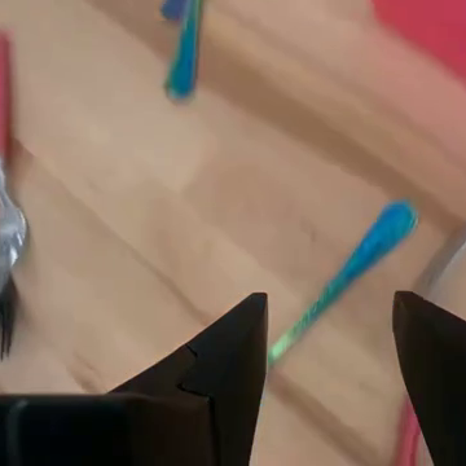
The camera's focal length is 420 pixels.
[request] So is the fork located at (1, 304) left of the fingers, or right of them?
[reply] left
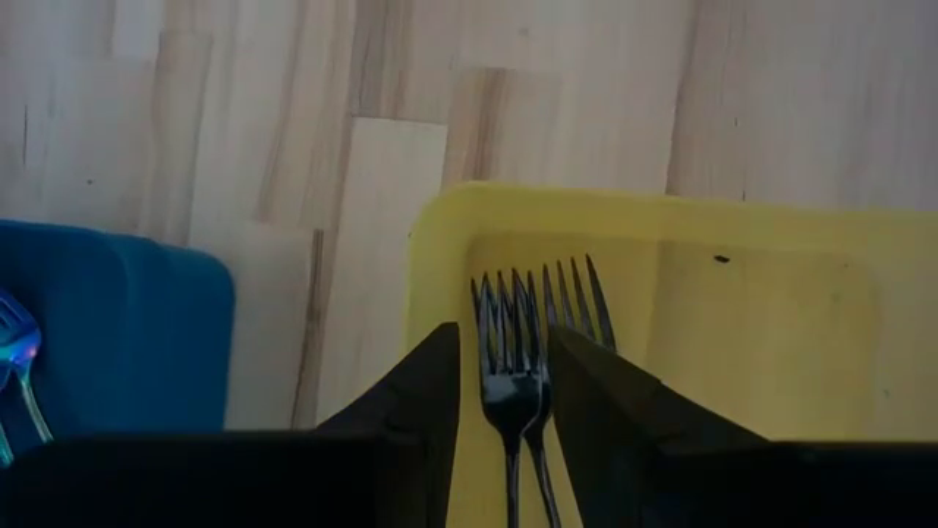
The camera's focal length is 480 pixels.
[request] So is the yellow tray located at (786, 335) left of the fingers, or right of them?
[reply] right
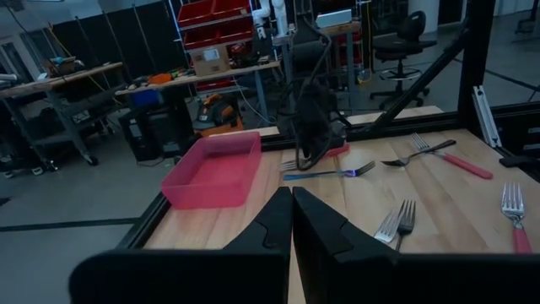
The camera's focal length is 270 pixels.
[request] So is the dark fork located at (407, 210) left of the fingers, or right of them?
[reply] right
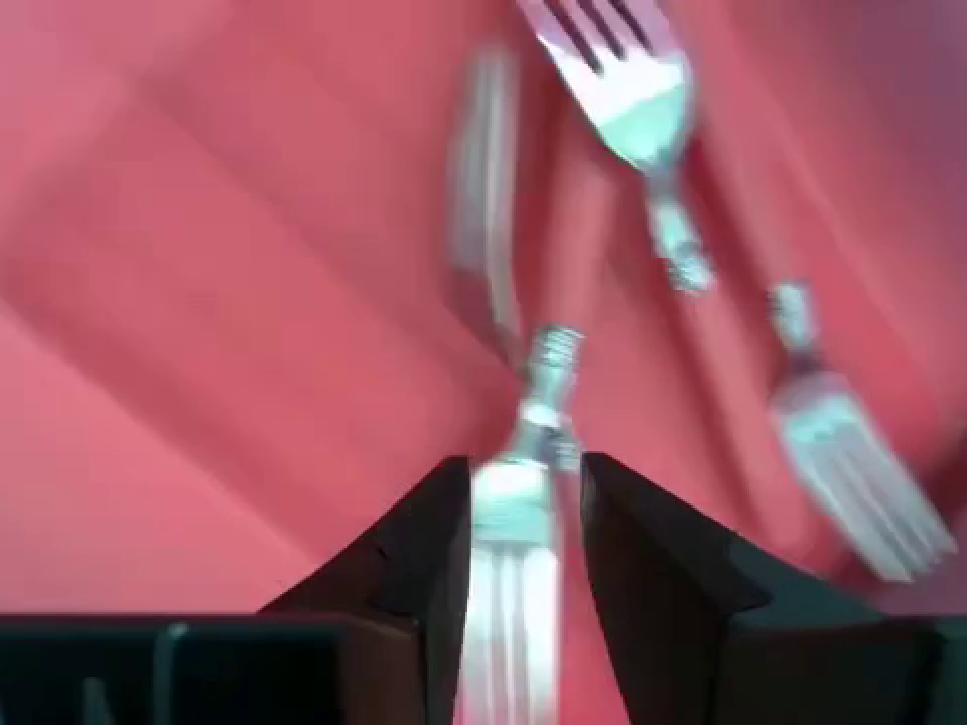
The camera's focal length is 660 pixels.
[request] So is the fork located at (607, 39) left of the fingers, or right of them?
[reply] right
